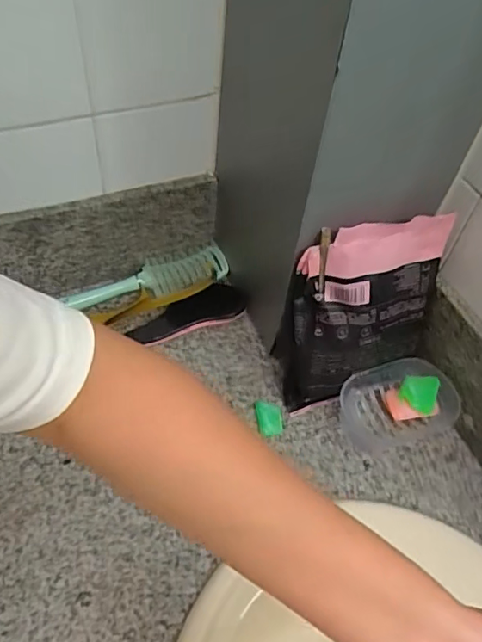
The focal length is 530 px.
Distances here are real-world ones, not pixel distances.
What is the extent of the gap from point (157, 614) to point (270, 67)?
2.016 ft

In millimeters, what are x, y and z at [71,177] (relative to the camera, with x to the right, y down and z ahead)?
(-215, -182, 670)

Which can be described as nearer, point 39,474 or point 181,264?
point 39,474

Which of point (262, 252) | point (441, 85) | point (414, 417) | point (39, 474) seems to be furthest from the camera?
point (262, 252)

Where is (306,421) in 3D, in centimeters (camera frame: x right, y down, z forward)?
(8.7, 13.2, 70.3)

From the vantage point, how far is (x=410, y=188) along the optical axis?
0.602 metres

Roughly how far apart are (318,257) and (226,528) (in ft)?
1.202

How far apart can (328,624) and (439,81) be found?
19.32 inches

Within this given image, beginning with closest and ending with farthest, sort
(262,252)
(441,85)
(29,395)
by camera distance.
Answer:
(29,395), (441,85), (262,252)

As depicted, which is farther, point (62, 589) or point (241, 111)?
point (241, 111)

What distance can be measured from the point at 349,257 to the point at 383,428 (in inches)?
10.05

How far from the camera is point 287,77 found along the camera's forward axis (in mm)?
640

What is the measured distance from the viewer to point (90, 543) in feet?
1.917

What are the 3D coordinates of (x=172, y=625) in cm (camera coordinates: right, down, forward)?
(-7.0, 30.9, 54.4)

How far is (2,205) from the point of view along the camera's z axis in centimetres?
66.0

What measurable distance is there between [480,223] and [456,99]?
14.3cm

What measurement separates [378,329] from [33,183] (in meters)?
0.463

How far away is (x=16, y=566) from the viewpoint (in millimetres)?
564

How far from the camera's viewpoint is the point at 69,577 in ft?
1.843

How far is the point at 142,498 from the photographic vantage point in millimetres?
292

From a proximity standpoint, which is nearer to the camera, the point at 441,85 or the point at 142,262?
the point at 441,85

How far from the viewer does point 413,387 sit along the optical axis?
69.1 centimetres

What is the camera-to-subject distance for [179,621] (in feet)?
1.795
